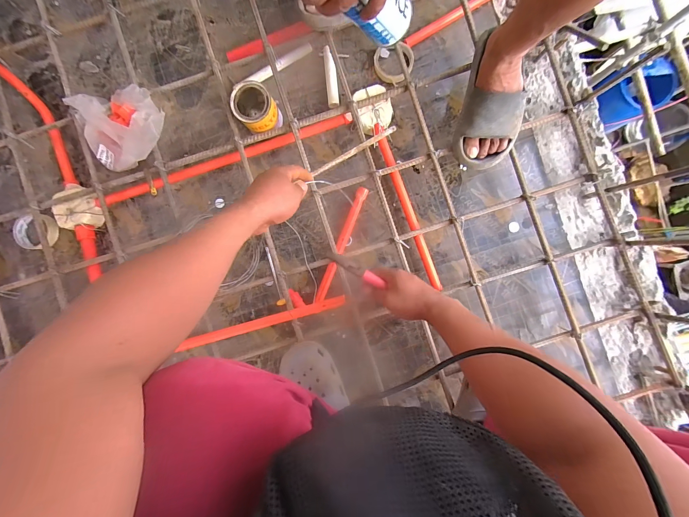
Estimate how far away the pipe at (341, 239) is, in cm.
69.5
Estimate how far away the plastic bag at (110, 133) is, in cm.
64.9
